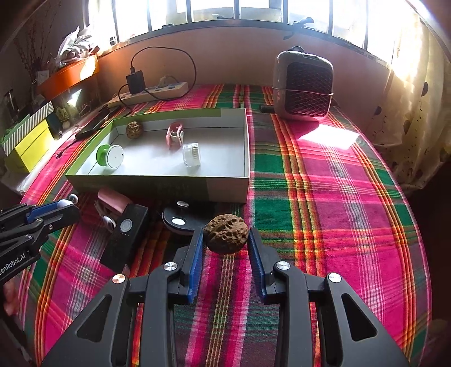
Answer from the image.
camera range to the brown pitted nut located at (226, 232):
4.2 inches
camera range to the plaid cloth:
6.3 inches
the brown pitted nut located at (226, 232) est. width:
1.1 inches
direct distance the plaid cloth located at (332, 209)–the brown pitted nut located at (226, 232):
5.1 inches
